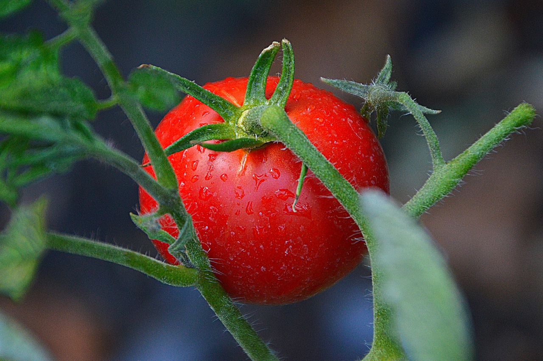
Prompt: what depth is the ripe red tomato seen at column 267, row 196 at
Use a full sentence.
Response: The photo places the ripe red tomato seen at column 267, row 196 at a depth of 21.2 cm.

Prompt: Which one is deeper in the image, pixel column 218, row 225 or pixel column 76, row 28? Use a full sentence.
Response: Out of pixel column 76, row 28 and pixel column 218, row 225, the one further from the camera is pixel column 218, row 225.

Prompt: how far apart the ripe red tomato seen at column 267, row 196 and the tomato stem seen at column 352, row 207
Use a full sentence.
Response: Taking depth into account, the ripe red tomato seen at column 267, row 196 and the tomato stem seen at column 352, row 207 are 2.4 cm apart.

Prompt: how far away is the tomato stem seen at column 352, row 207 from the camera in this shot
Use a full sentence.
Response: The tomato stem seen at column 352, row 207 lies at roughly 20.0 cm from the camera.

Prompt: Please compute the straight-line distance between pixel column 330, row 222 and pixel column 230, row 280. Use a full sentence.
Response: distance from pixel column 330, row 222 to pixel column 230, row 280 is roughly 3.3 cm

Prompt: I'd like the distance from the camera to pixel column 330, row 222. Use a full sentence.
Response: From where the picture was taken, pixel column 330, row 222 is about 21.5 cm away.

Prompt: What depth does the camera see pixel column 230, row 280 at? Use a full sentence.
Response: Measured from the camera, pixel column 230, row 280 is 22.2 cm away.

